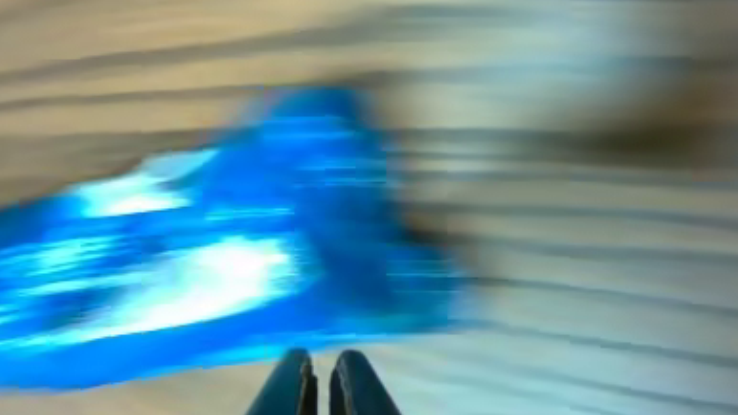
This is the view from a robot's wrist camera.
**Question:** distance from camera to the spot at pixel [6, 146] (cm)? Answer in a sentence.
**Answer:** The distance from the camera to the spot at pixel [6, 146] is 19.9 centimetres.

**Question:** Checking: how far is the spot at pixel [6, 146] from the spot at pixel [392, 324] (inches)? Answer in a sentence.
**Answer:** The spot at pixel [392, 324] lies at a distance from the spot at pixel [6, 146] of about 5.8 inches.

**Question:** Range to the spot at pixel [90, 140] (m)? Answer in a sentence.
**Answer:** The spot at pixel [90, 140] appears at a camera distance of 0.180 metres.

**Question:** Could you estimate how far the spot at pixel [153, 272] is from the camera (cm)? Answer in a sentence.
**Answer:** The spot at pixel [153, 272] lies at roughly 15.0 centimetres from the camera.

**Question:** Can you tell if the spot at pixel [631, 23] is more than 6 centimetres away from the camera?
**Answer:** yes

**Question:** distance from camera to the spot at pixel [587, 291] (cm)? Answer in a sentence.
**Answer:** From the viewpoint of this photo, the spot at pixel [587, 291] is 13.0 centimetres away.

